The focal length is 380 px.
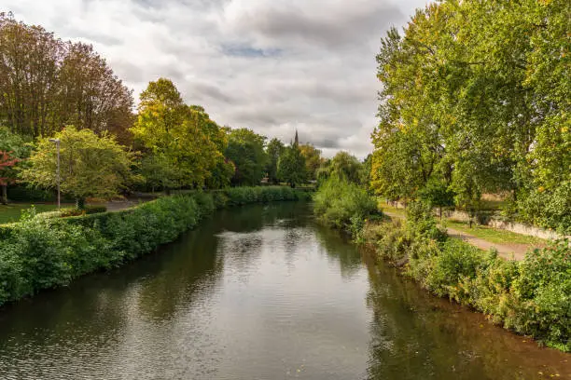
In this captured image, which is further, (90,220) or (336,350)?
(90,220)

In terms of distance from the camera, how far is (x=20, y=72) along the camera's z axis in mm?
33594

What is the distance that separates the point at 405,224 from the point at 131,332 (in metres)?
16.8

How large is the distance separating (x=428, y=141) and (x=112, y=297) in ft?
75.5

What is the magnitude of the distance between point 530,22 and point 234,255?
21229 millimetres

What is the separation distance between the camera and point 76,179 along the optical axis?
23.8m

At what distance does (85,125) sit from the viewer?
39.0 metres

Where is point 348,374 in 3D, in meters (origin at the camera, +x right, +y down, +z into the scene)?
(1.84, 5.40, 11.01)

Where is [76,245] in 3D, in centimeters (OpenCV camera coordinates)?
(-1069, 285, 1934)

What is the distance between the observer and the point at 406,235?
891 inches

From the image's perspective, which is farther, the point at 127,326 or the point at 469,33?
the point at 469,33

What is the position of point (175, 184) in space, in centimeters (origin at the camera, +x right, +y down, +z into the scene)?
(-1166, -55, 4012)

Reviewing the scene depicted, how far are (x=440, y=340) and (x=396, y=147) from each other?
69.8 ft

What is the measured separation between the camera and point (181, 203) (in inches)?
1524

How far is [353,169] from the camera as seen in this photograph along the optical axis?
222 ft

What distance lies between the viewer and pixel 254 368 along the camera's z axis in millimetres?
11273

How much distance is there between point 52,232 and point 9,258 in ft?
8.91

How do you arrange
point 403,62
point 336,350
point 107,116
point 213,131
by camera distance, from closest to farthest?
point 336,350, point 403,62, point 107,116, point 213,131

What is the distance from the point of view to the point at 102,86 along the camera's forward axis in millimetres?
39688

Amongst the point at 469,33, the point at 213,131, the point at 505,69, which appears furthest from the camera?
the point at 213,131

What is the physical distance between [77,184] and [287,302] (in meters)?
15.8

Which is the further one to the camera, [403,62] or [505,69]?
[403,62]

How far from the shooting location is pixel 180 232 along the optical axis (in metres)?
34.7
